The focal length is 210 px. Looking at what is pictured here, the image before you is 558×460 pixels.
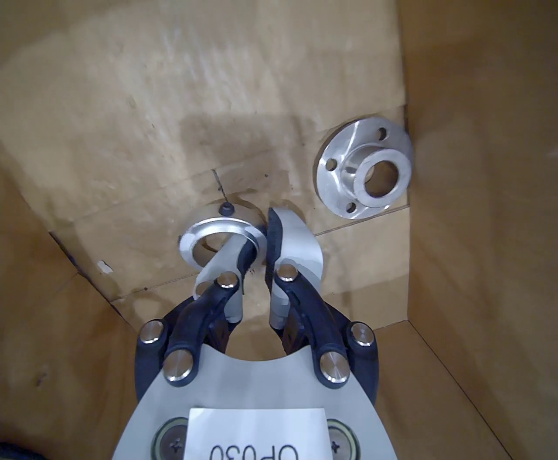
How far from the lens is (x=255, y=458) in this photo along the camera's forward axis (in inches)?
3.93

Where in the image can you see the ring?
(208, 231)
